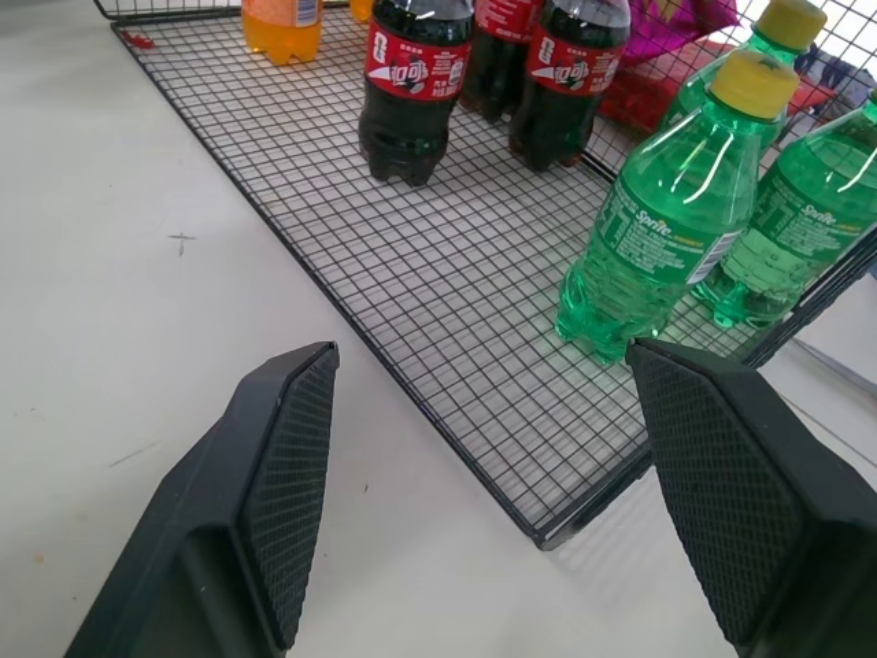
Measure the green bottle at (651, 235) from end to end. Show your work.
Real size: about 16.4 cm
Opposite edges: (568, 340), (787, 66)
Size in pixels = sqrt((787 - 568)^2 + (340 - 66)^2) = 351 px
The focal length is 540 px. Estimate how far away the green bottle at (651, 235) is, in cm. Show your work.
Depth = focal length * real size / size in pixels = 540 * 16.4 / 351 = 25.2 cm
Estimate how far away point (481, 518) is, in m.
0.25
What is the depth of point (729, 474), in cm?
7.1
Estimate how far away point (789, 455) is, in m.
0.06
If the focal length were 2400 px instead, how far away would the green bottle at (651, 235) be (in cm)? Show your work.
Depth = focal length * real size / size in pixels = 2400 * 16.4 / 351 = 112.1 cm
